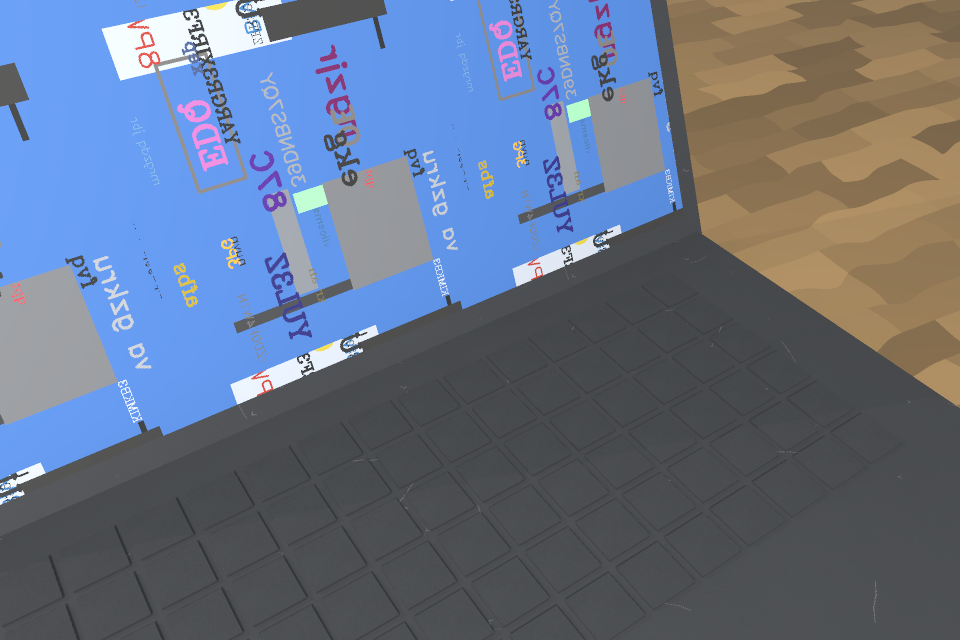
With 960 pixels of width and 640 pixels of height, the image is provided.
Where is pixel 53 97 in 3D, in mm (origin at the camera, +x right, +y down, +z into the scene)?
(-121, -63, 247)

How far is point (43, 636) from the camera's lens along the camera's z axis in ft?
0.771

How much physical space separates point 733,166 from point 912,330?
0.135m

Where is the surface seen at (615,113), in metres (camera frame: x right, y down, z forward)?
(0.054, -0.083, 0.348)

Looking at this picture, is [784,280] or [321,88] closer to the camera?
[321,88]

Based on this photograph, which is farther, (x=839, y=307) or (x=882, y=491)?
(x=839, y=307)

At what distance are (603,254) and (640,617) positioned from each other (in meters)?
0.161

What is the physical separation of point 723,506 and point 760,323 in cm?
9.4

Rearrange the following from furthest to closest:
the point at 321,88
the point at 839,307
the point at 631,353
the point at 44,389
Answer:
1. the point at 839,307
2. the point at 631,353
3. the point at 321,88
4. the point at 44,389

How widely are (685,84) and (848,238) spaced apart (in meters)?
0.164

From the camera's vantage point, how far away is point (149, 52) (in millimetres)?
257

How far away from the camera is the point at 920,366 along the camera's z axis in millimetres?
336

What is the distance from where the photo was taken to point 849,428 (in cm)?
29.4

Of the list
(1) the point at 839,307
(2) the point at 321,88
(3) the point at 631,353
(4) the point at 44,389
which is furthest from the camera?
(1) the point at 839,307

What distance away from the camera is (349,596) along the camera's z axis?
9.64 inches

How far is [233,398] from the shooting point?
0.948 ft

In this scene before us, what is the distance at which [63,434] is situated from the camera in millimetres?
264

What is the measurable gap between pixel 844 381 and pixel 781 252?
9.5cm

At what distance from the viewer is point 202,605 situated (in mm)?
242

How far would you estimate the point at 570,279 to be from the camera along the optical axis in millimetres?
352

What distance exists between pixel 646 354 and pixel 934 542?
11.0cm

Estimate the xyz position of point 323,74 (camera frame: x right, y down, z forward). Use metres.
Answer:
(-0.051, -0.081, 0.285)
